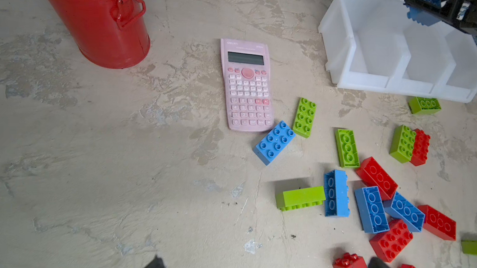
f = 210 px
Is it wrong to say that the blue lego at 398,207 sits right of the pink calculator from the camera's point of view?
no

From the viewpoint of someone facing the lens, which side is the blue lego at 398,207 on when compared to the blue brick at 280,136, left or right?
left

